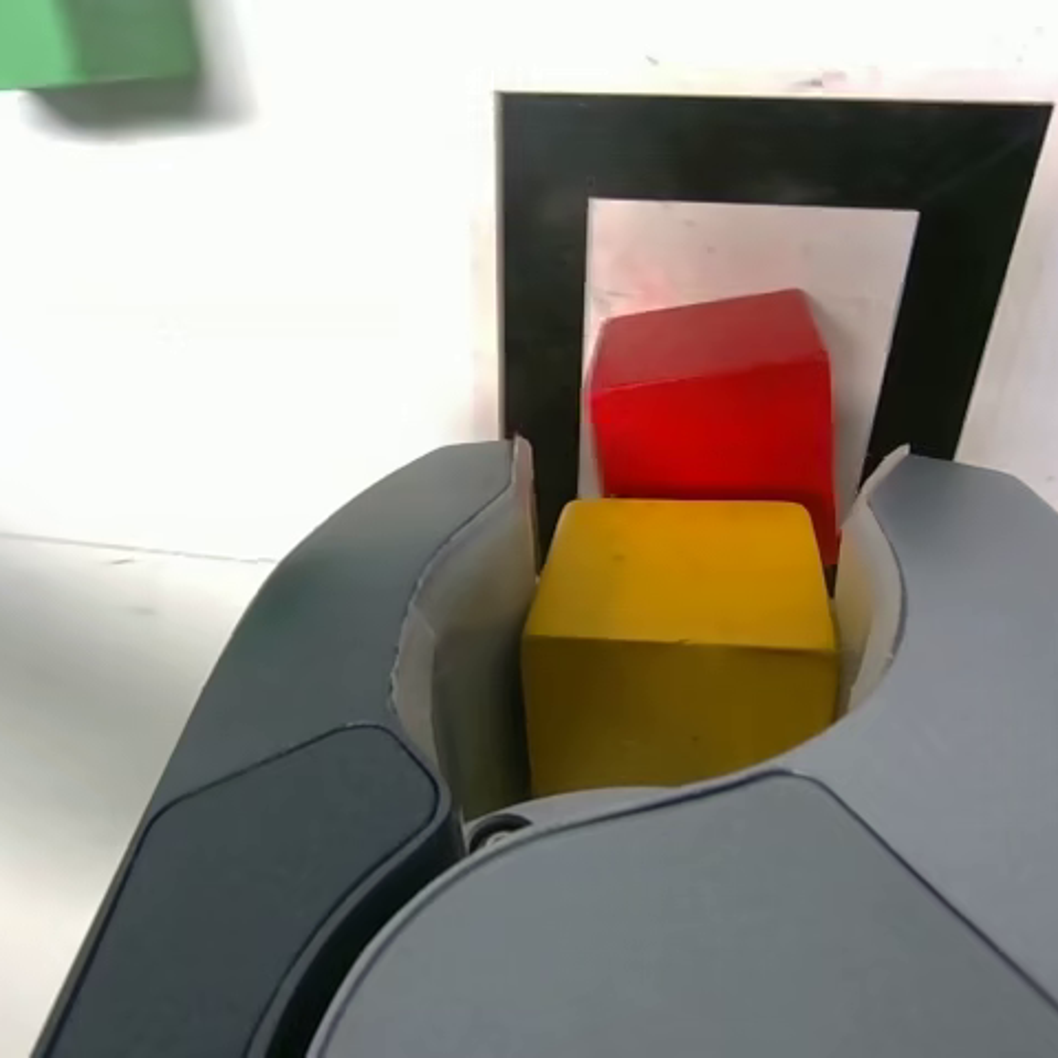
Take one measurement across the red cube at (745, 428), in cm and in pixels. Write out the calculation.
Real size: about 3.9 cm
Opposite edges: (594, 434), (832, 425)
Size in pixels = sqrt((832 - 594)^2 + (434 - 425)^2) = 238 px
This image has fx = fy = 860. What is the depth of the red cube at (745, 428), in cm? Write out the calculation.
Depth = focal length * real size / size in pixels = 860 * 3.9 / 238 = 14.1 cm
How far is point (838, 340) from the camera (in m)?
0.173
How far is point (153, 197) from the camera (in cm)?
17.9
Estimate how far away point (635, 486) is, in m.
0.149
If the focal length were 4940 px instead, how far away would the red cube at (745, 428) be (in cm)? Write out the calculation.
Depth = focal length * real size / size in pixels = 4940 * 3.9 / 238 = 80.9 cm
